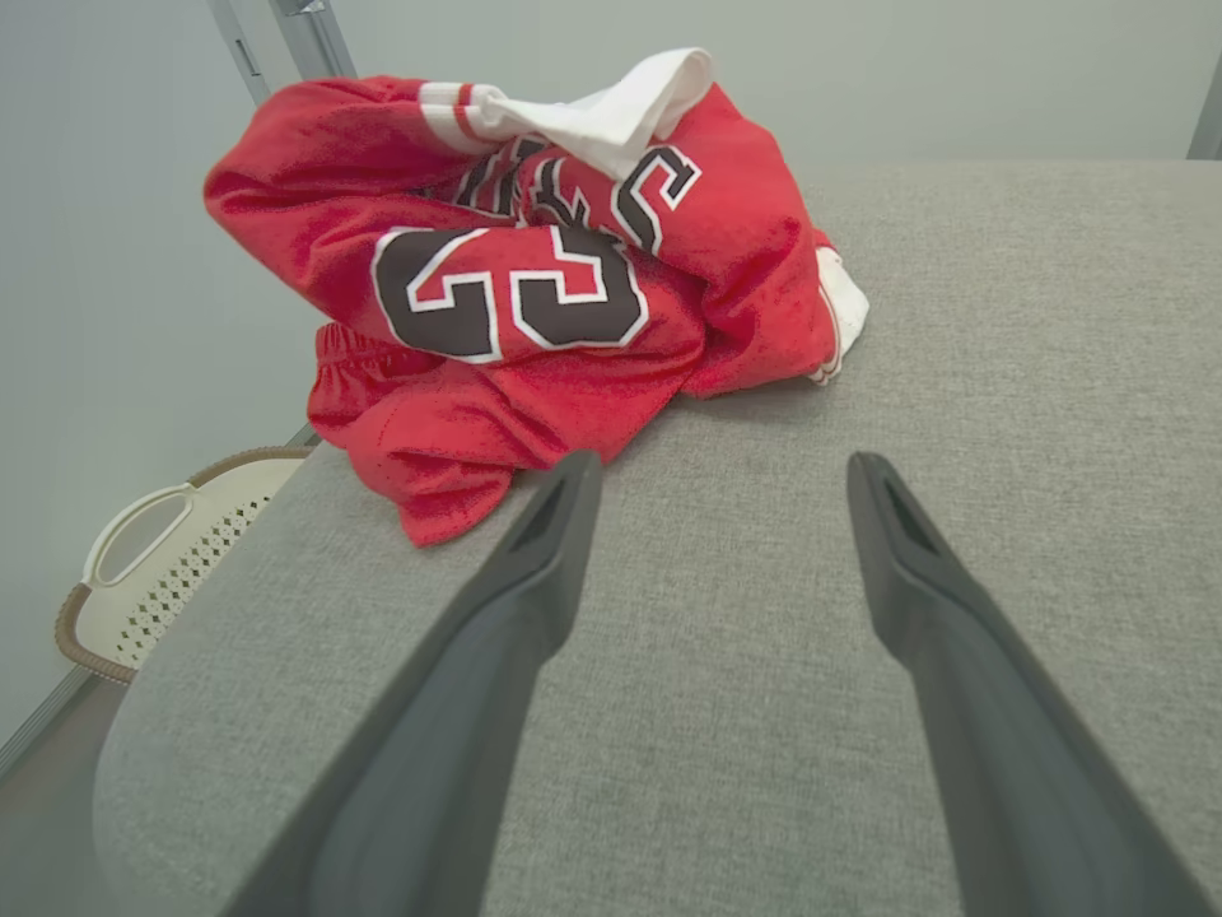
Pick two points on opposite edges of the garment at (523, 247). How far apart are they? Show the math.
Physical span ≈ 20.0 cm
Opposite edges: (319, 334), (774, 141)
Span in pixels = √((774 − 319)² + (334 − 141)²) = 494 px
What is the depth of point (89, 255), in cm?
50.8
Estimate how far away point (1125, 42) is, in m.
0.597
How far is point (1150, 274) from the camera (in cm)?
27.1
